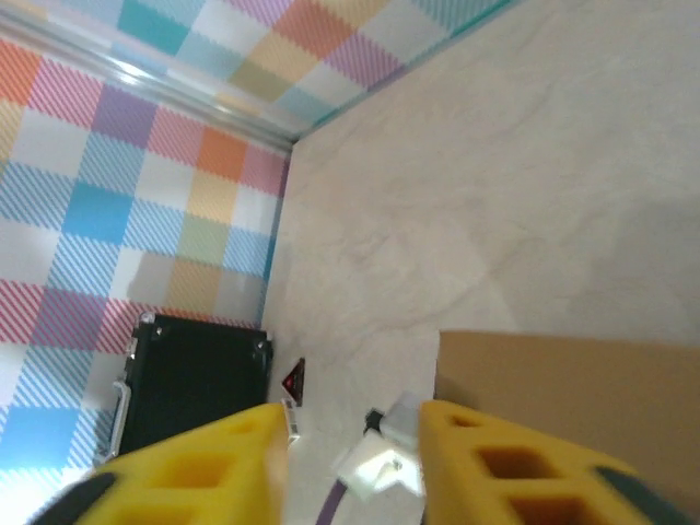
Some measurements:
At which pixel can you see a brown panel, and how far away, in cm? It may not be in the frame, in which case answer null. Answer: 569,406, 17.0 centimeters
